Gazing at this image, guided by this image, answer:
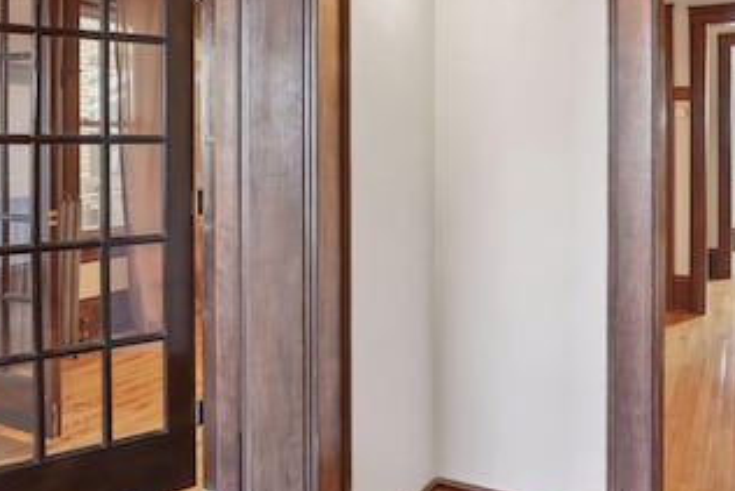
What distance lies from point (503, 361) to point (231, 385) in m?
1.02

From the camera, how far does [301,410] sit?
1.67m

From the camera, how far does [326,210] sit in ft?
5.31

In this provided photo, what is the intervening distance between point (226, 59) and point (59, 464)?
1467 mm

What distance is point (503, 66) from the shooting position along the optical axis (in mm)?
1979

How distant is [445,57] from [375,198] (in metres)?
0.53

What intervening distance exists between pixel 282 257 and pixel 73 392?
193 centimetres

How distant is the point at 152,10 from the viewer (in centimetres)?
269

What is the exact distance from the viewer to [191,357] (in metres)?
2.77

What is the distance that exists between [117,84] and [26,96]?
30 cm

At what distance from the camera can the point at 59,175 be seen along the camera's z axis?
2.63m

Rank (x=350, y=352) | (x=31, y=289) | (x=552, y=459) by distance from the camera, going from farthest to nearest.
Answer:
(x=31, y=289) → (x=552, y=459) → (x=350, y=352)

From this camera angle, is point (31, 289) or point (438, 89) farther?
point (31, 289)

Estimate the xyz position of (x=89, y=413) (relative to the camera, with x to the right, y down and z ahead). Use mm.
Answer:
(-1105, 651, 3112)

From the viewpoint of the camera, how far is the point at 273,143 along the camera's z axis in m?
1.63

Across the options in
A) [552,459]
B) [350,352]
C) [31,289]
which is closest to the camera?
[350,352]

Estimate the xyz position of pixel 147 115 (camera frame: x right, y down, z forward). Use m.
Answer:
(-0.80, -0.49, 2.68)

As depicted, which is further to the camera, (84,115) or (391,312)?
(84,115)

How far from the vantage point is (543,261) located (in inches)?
78.9

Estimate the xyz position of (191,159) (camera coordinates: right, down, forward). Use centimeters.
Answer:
(-63, -32, 266)

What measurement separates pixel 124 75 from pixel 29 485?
4.60 feet

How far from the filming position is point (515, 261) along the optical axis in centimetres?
204

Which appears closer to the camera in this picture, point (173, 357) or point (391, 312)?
point (391, 312)
